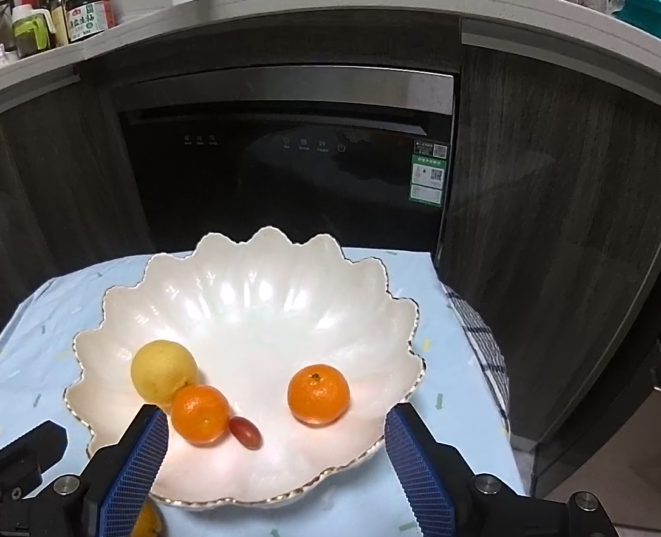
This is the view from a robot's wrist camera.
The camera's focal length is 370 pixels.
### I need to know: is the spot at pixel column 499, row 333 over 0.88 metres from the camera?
Nope

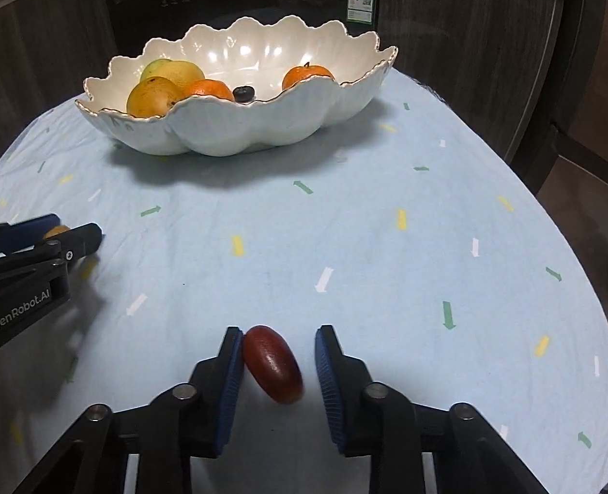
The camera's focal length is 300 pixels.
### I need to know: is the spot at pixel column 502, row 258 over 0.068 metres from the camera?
Yep

